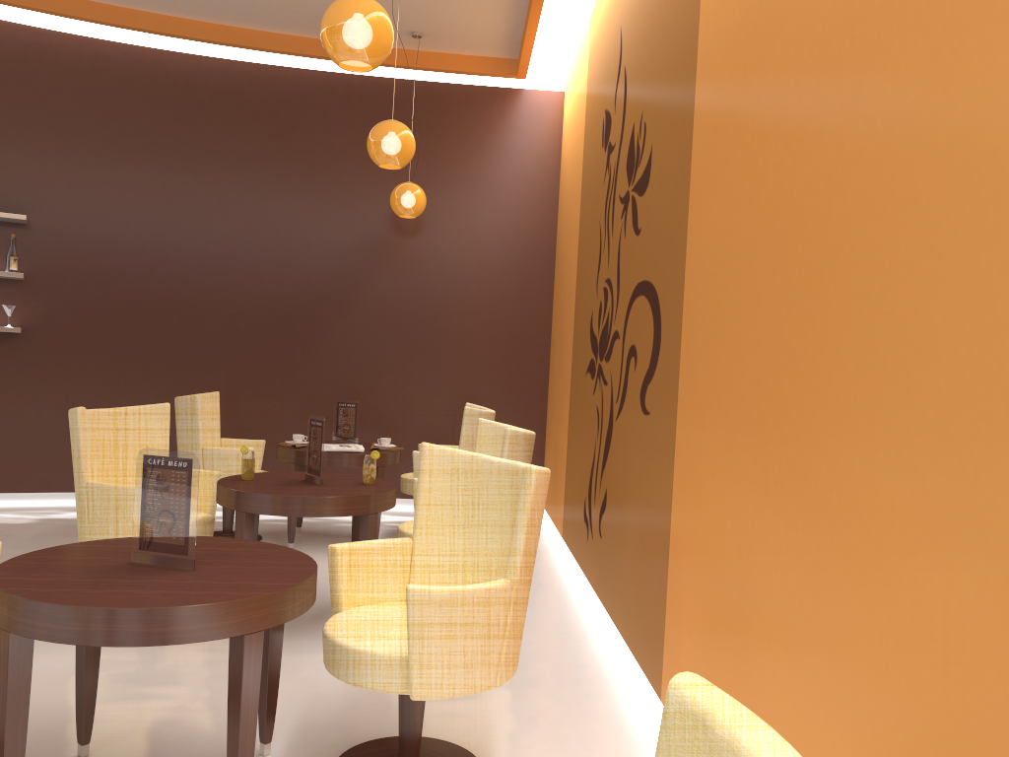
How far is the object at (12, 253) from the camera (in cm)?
679.1
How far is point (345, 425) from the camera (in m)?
6.274
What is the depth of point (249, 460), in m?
4.298
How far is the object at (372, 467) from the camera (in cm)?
442.8
